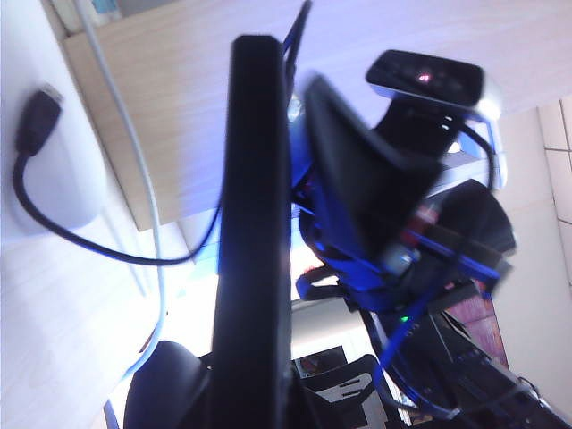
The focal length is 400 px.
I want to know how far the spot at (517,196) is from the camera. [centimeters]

About 322.4cm.

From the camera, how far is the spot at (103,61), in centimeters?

About 40.0cm.

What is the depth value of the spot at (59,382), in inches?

About 10.0in.

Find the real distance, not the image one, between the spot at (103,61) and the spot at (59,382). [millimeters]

About 297mm.

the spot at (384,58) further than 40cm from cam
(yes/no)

No.

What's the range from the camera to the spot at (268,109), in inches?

About 3.7in.

